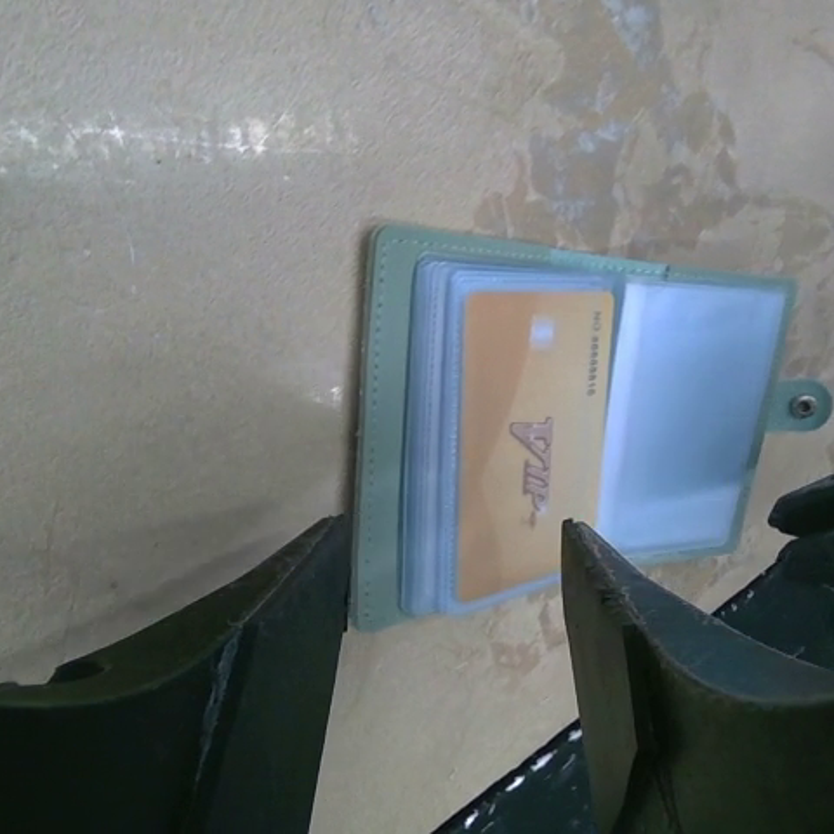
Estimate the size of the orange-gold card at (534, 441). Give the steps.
Real span ≈ 8.4 cm
Opposite edges: (530, 579), (539, 293)
Apparent span = √((539 − 530)² + (579 − 293)²) = 286 px
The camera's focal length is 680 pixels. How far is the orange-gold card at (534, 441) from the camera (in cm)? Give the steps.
Distance from the camera = focal length × real span / apparent span = 680 × 8.4 / 286 = 20.0 cm
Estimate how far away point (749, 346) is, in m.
0.234
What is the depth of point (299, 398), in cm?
15.7
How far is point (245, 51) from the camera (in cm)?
13.3
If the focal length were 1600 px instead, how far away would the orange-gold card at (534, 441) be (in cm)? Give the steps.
Distance from the camera = focal length × real span / apparent span = 1600 × 8.4 / 286 = 47.0 cm
